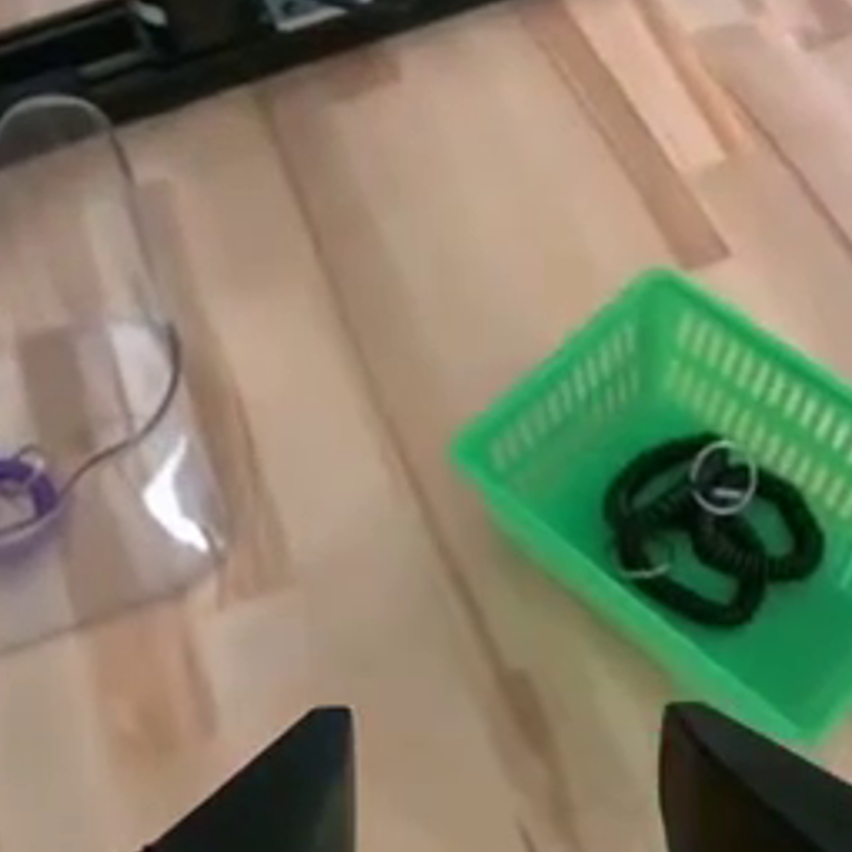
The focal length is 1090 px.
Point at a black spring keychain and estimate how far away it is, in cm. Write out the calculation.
Pixel: (703, 506)
Edge pixels: (620, 477), (786, 583)
Size in the image = √((786 − 620)² + (583 − 477)²) = 197 px
Actual size ≈ 7.2 cm
Distance from the camera = focal length × actual size ÷ size in the image = 1090 × 7.2 ÷ 197 = 39.8 cm
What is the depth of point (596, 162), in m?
0.502
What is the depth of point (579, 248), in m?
0.481
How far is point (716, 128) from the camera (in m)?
0.504
